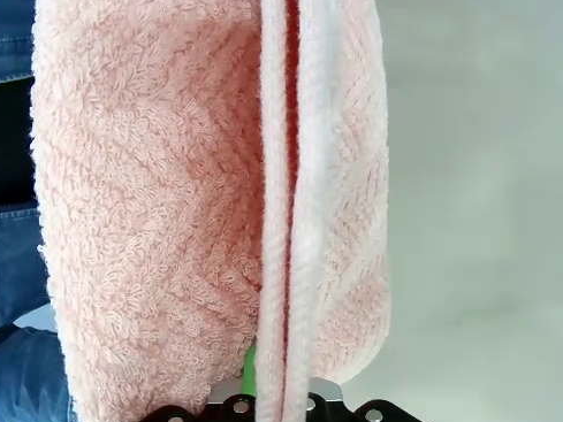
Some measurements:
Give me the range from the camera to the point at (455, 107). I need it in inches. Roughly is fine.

about 17 in

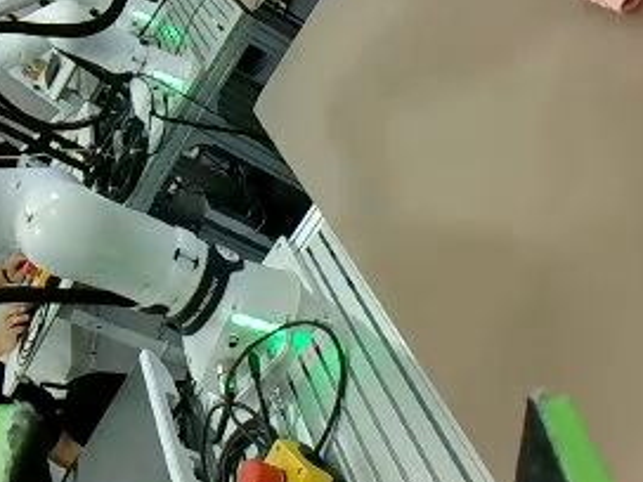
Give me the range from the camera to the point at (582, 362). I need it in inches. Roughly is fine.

about 21 in

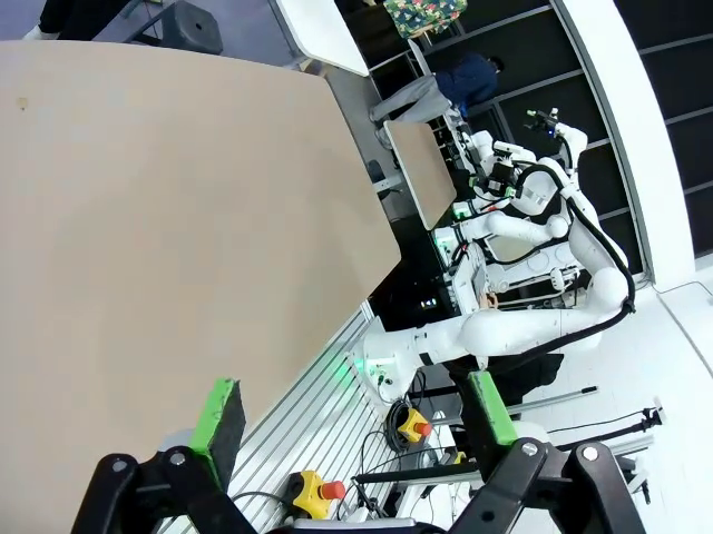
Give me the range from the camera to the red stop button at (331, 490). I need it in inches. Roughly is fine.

about 27 in

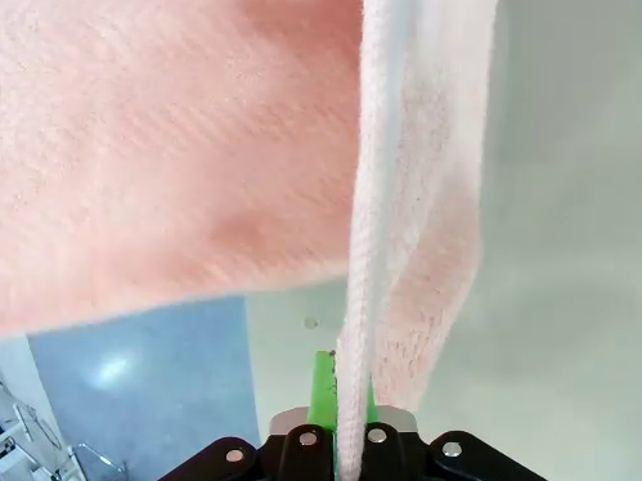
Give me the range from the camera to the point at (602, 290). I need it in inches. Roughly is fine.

about 17 in

